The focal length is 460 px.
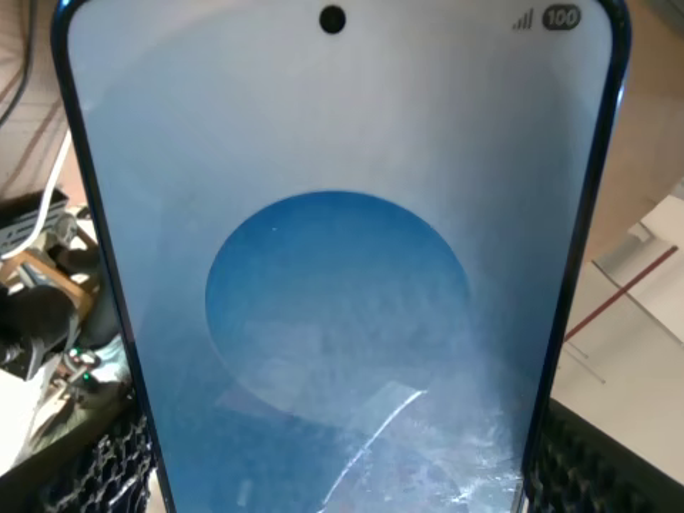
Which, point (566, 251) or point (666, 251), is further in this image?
point (666, 251)

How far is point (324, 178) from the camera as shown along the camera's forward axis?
7.0 cm

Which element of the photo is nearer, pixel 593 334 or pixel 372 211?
pixel 372 211

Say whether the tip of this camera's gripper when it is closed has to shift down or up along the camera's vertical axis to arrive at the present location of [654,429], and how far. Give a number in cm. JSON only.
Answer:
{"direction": "down", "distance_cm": 88.2}

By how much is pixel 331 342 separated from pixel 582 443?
43 millimetres

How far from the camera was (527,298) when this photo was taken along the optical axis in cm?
7.6

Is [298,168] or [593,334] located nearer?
[298,168]

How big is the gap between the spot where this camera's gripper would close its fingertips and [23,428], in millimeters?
565

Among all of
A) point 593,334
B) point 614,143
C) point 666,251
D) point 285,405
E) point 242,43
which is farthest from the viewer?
point 593,334

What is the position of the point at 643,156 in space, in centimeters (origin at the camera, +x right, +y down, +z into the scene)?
(53.1, -17.7, 81.0)

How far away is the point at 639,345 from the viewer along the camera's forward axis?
2739mm

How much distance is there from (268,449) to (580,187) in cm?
7.2

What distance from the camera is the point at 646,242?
2.934 meters

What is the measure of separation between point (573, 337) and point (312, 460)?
359.2 centimetres

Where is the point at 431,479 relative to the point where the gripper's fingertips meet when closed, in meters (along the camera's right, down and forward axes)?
(0.019, 0.011, -0.003)

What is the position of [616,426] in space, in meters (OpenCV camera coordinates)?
(1.583, 0.984, 2.646)

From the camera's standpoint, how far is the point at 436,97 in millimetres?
64

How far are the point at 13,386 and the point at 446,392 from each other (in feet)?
1.780

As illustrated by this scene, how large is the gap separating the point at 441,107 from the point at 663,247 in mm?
3372

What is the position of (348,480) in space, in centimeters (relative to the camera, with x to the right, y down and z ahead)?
(0.1, 4.6, 9.3)

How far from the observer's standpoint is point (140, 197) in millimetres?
71

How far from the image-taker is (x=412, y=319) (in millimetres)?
78

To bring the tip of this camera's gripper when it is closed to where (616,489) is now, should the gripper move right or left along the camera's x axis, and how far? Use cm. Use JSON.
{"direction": "right", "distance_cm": 3.9}

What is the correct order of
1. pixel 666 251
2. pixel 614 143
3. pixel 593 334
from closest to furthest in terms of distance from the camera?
1. pixel 614 143
2. pixel 666 251
3. pixel 593 334

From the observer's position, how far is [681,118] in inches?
30.66

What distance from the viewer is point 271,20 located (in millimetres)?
62

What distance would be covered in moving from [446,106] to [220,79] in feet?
0.105
